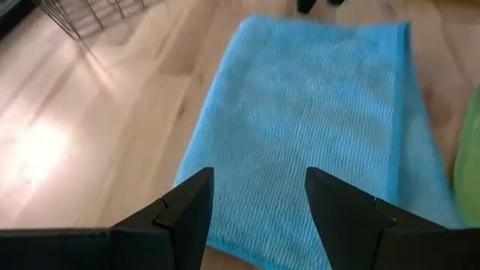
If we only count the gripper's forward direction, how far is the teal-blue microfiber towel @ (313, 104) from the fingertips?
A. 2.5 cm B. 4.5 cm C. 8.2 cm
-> C
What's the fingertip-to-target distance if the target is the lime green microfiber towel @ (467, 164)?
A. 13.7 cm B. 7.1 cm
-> A
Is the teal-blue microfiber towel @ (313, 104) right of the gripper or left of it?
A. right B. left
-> A
